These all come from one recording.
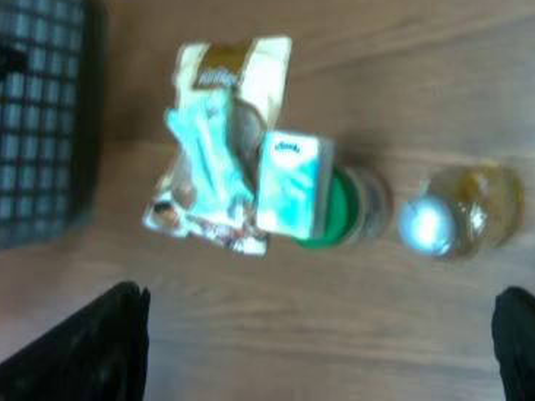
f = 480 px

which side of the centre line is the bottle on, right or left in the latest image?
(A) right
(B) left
(A) right
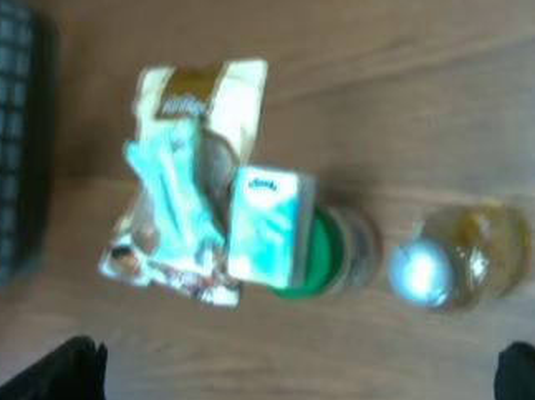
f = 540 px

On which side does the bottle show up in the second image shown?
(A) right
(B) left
(A) right
